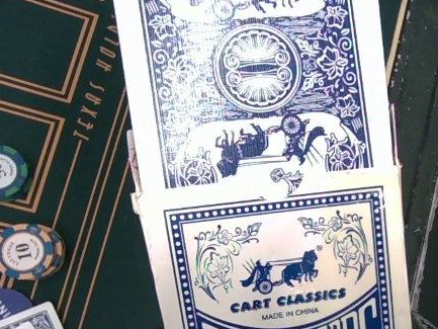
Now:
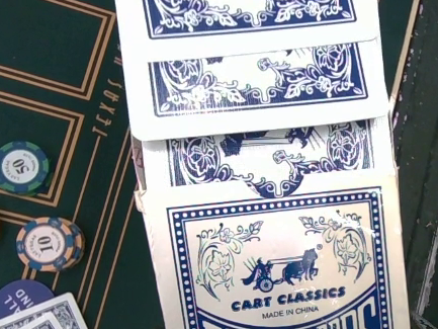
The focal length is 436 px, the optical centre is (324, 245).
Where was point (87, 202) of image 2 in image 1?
[67, 209]
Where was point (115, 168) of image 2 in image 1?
[97, 174]
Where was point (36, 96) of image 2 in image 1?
[15, 99]
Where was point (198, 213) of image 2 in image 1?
moved
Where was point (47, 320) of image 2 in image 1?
out of view
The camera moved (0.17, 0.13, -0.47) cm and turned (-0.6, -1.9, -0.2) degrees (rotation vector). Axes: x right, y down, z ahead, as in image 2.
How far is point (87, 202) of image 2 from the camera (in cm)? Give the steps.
Same point in image 1: (67, 209)
Lens distortion: small
Corrected for the turn = (67, 209) rotated by (0.6, 1.9, 0.2) degrees = (86, 204)
Parallax in y = 204 - 202 = 2 px, too small to triangulate
Depth by eye ≈ 35.0 cm
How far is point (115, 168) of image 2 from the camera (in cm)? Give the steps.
Same point in image 1: (97, 174)
Lens distortion: small
Corrected for the turn = (97, 174) rotated by (0.6, 1.9, 0.2) degrees = (115, 170)
Parallax in y = 170 - 168 = 2 px, too small to triangulate
Depth by eye ≈ 35.5 cm
